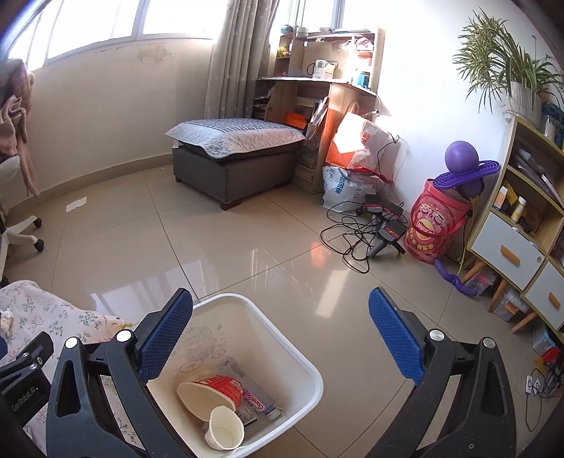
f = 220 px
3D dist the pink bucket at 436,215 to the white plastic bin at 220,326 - 0.912 m
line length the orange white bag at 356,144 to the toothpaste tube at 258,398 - 1.143 m
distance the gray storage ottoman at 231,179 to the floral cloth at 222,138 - 0.194 m
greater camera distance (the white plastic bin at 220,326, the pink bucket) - the pink bucket
